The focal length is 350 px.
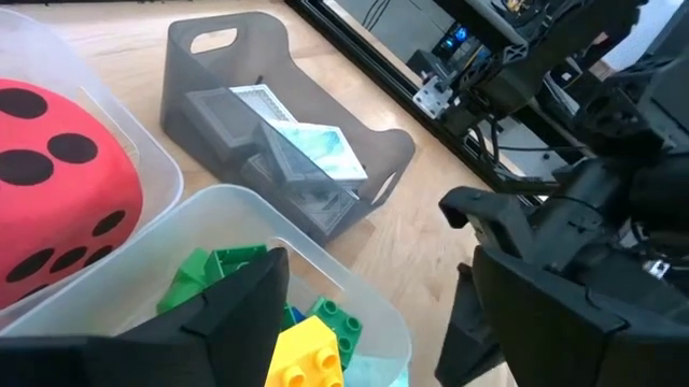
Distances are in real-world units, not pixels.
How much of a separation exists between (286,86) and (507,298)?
1.043ft

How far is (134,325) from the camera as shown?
0.625 ft

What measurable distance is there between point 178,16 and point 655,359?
47.3cm

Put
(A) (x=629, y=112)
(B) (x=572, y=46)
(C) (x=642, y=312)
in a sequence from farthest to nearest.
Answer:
(B) (x=572, y=46)
(A) (x=629, y=112)
(C) (x=642, y=312)

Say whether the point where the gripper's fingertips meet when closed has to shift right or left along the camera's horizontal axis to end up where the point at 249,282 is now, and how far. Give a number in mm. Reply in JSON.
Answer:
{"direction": "left", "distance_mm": 32}

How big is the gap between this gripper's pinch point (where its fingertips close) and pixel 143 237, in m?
0.104

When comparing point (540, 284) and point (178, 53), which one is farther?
point (178, 53)

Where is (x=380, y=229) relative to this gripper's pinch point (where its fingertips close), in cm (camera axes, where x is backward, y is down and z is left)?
(-25.4, 1.5, -2.4)

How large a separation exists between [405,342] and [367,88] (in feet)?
1.428

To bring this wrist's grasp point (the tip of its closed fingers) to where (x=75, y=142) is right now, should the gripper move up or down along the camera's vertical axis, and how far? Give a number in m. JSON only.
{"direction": "up", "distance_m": 0.043}

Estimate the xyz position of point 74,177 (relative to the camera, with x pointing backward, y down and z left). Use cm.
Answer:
(-14.3, -0.8, 11.3)

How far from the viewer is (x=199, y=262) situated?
20.0 cm

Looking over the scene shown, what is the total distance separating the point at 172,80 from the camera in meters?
0.242

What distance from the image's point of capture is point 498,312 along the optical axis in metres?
0.092

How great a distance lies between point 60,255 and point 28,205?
28mm

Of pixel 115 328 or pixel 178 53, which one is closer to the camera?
pixel 115 328

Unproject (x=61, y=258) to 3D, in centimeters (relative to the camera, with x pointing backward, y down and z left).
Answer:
(-14.9, 2.7, 12.3)

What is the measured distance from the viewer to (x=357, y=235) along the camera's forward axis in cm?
33.9

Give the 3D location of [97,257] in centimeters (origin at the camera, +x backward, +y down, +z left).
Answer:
(-17.2, 3.0, 12.5)

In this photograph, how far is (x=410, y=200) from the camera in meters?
0.426

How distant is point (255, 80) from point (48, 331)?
278 mm

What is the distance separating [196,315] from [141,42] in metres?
0.364

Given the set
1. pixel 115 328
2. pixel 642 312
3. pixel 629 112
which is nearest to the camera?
pixel 642 312

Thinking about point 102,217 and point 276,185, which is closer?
point 102,217

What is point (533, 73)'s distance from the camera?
472mm

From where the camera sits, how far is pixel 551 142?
35.21 inches

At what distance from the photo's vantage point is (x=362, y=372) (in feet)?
0.629
